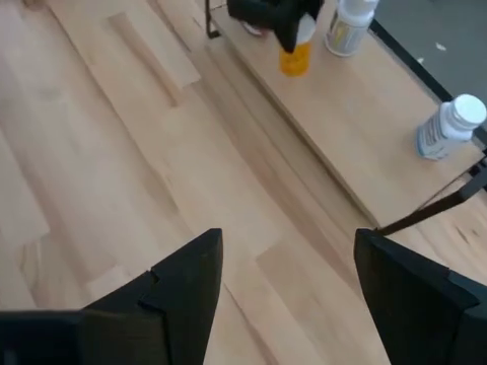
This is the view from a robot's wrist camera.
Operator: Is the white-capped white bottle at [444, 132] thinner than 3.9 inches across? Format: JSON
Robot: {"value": true}
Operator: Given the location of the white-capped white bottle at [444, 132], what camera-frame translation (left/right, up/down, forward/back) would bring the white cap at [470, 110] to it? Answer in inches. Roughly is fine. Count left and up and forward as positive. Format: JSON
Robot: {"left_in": 1, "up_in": -1, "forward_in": 1}
